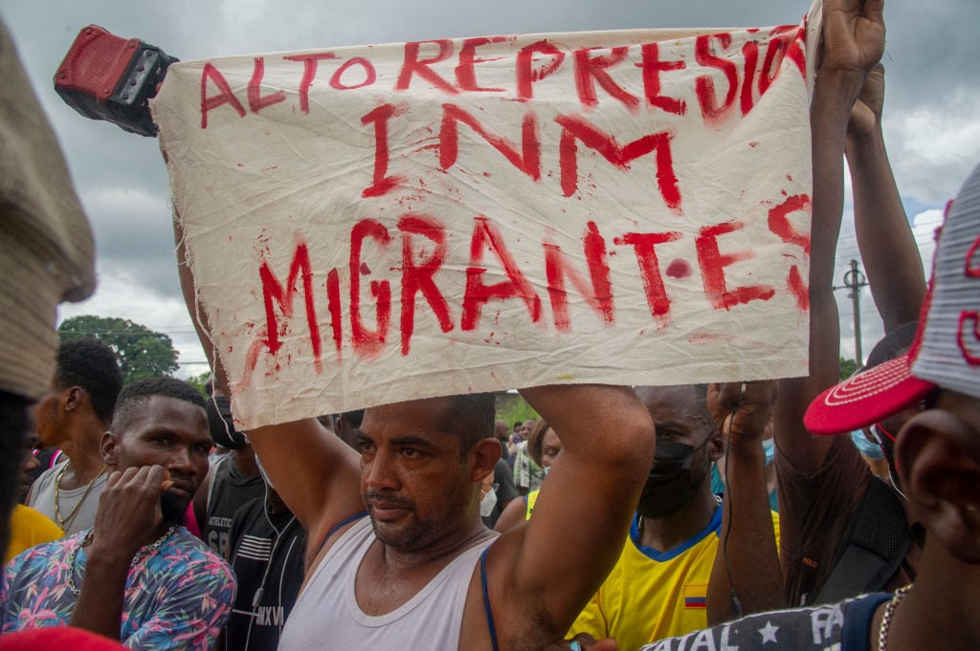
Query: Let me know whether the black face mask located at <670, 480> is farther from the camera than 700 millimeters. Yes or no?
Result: Yes
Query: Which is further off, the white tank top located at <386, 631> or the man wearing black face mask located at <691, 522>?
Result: The farther one is the man wearing black face mask.
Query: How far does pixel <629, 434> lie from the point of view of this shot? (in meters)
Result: Close to 1.205 meters.
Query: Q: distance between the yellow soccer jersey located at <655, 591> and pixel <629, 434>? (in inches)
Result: Just about 20.2 inches.
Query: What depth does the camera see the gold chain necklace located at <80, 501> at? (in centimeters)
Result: It's about 203.3 centimeters away.
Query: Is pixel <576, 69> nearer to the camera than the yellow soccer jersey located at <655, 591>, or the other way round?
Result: Pixel <576, 69>, by the look of it.
